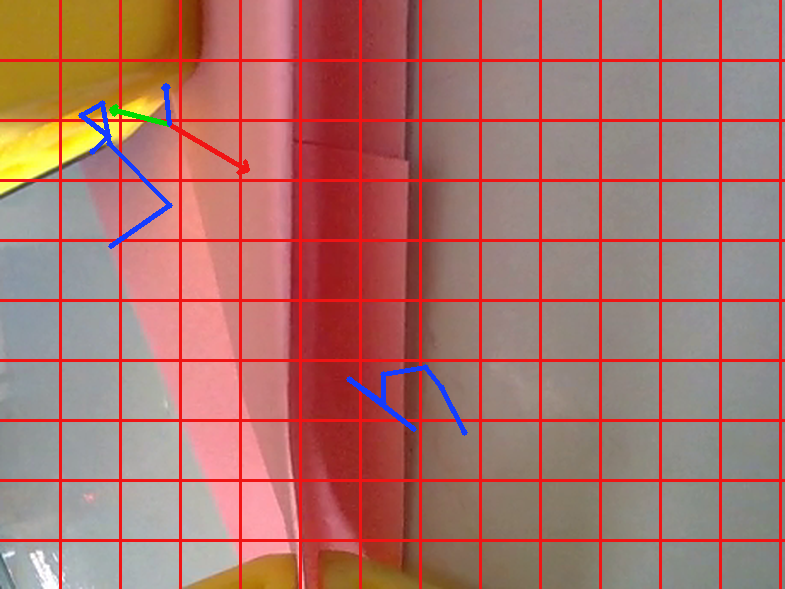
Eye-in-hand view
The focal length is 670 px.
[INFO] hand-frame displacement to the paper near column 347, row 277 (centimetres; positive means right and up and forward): 0, 4, 1
